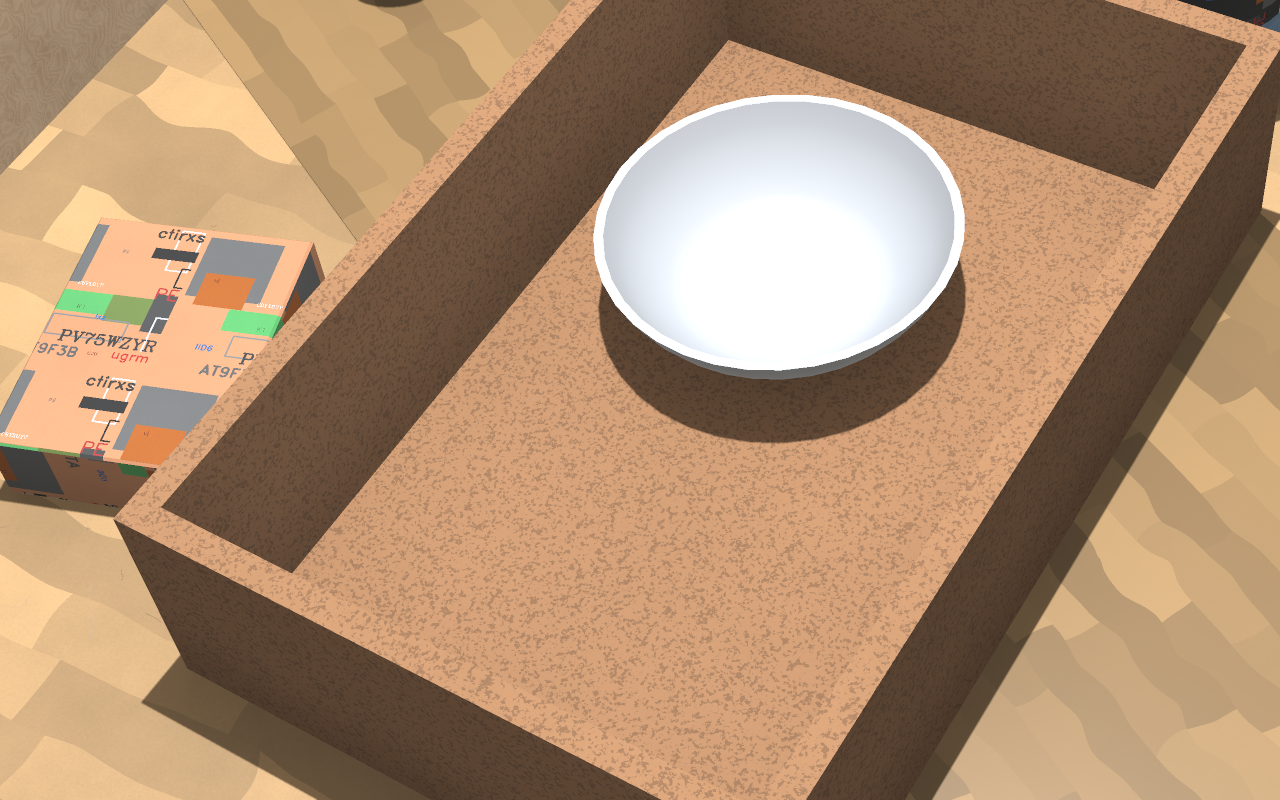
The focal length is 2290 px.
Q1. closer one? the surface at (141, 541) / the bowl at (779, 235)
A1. the surface at (141, 541)

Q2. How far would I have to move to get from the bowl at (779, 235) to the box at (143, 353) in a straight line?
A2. 20.2 cm

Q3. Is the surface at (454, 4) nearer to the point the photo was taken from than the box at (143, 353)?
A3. no

